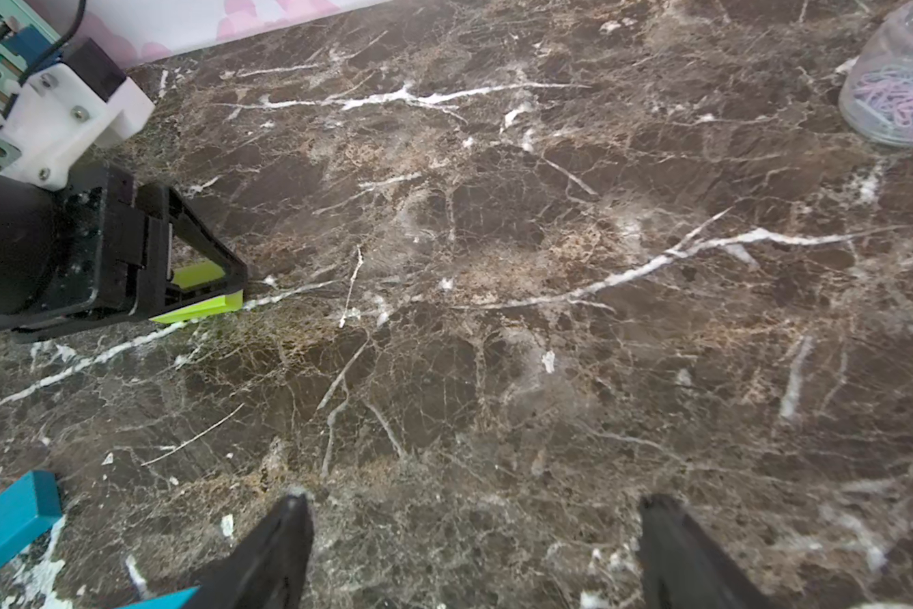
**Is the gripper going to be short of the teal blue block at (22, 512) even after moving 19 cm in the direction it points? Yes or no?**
no

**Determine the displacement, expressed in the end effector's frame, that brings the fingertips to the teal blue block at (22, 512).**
left: 9.9 in, down: 5.7 in and forward: 4.2 in

